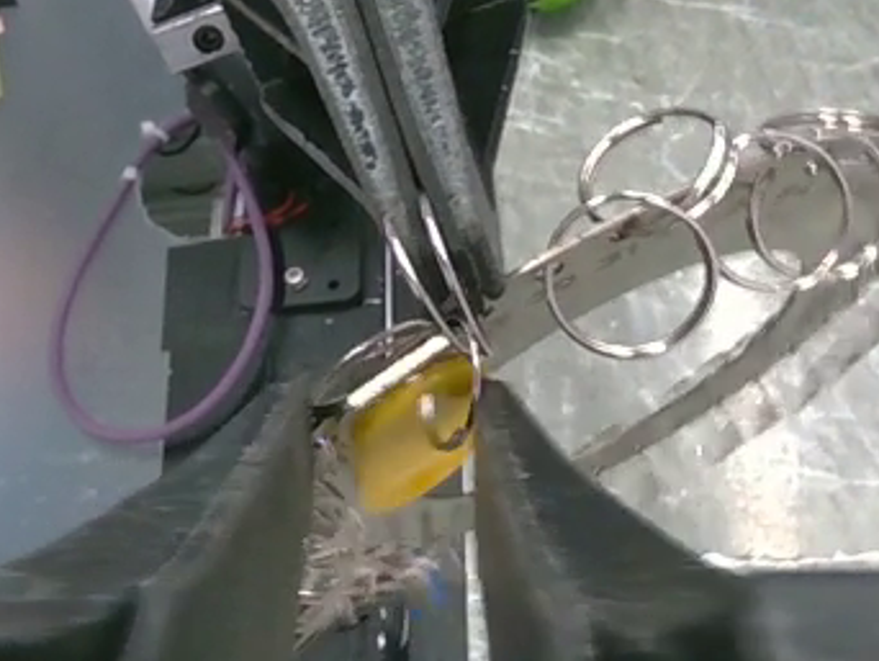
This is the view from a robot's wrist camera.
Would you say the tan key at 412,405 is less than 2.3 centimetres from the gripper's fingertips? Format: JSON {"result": true}
